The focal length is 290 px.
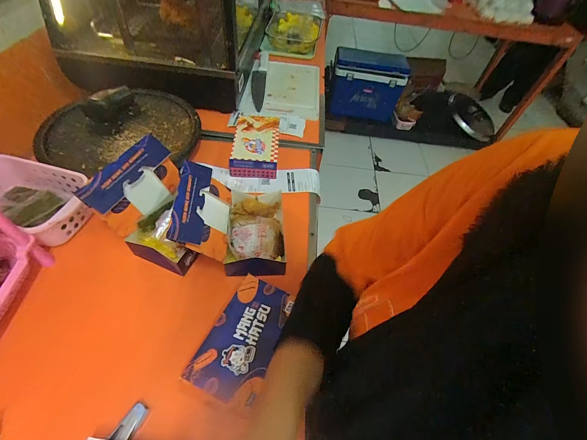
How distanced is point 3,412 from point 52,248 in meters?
0.255

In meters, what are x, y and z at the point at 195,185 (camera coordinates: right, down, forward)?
(-0.174, -0.062, 0.510)

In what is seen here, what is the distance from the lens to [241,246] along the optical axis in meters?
0.521

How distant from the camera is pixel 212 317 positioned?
0.510 metres

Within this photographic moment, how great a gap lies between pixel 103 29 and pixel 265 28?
0.573 metres

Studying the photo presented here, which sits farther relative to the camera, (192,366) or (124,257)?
(124,257)

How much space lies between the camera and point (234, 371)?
0.391 m

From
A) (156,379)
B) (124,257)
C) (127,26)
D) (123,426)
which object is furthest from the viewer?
(127,26)

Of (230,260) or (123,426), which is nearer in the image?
(123,426)

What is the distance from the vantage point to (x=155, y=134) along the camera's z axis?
28.91 inches

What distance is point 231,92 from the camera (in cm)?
83.1

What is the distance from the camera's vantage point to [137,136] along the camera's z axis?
71.9cm

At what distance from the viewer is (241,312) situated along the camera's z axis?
442 mm

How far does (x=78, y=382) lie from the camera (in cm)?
44.1

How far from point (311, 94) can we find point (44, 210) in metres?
0.775

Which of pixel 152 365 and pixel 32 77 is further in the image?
pixel 32 77

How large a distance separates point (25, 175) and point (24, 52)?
35.3 centimetres

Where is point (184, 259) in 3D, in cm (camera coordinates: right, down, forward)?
(-20.2, 7.4, 52.9)

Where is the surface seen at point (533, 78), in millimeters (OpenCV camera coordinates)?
(437, -258, 521)

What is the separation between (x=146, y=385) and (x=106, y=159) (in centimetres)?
50.1

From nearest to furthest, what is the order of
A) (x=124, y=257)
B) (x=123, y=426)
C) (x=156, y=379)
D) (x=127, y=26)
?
(x=123, y=426) → (x=156, y=379) → (x=124, y=257) → (x=127, y=26)

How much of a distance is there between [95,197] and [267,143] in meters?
0.376

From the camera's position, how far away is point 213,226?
0.501 metres
